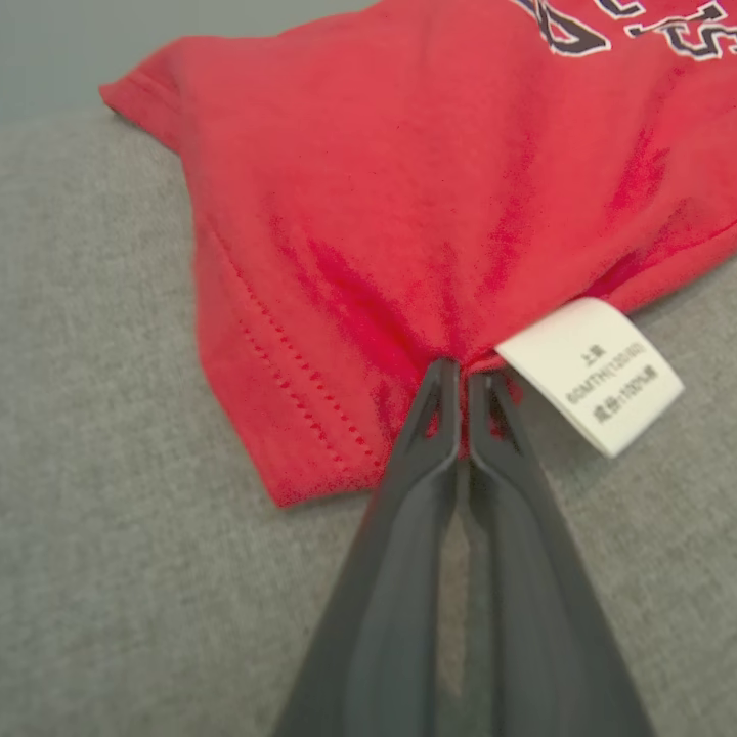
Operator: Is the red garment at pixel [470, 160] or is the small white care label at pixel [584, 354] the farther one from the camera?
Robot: The red garment.
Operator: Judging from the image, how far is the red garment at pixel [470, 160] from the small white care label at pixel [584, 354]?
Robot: Roughly 6.3 cm.
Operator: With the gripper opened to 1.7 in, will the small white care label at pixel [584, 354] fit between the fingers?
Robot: Yes.
